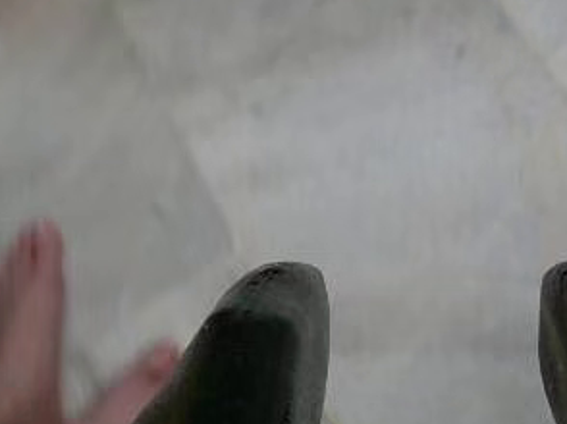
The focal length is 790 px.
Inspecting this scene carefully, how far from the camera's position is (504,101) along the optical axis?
0.694 meters

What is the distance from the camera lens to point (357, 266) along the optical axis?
28.18 inches

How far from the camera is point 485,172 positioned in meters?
0.689

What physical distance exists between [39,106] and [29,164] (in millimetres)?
64

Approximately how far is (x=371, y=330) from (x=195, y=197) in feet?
0.740

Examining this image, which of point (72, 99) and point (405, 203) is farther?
point (72, 99)

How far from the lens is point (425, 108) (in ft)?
2.361

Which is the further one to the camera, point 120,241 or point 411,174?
point 120,241

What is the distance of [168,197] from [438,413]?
1.124 feet

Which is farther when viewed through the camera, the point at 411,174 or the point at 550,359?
the point at 411,174

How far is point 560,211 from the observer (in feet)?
2.163

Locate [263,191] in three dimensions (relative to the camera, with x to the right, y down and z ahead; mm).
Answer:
(-18, -19, 768)

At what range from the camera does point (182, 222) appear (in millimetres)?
798

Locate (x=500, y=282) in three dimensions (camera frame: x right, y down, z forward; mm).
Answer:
(188, 61, 666)

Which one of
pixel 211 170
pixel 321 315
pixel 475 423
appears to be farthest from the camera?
pixel 211 170

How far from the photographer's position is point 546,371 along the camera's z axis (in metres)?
0.100

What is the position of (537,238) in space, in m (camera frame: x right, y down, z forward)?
(0.220, 0.022, 0.662)

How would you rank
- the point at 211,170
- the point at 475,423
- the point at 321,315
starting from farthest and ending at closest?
1. the point at 211,170
2. the point at 475,423
3. the point at 321,315

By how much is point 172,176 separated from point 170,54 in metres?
0.131

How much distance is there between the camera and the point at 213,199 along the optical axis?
31.04 inches

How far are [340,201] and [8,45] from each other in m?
0.431

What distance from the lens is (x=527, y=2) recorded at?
0.703 meters

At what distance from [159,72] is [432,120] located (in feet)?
0.984
